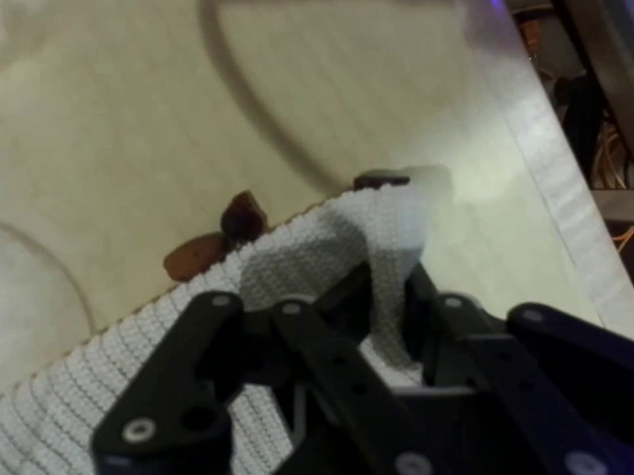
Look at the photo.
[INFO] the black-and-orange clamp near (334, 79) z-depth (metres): Not in this picture
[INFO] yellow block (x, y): Not in this picture
[INFO] camera proximity the towel near (70, 396) vs point (302, 115): towel near (70, 396)
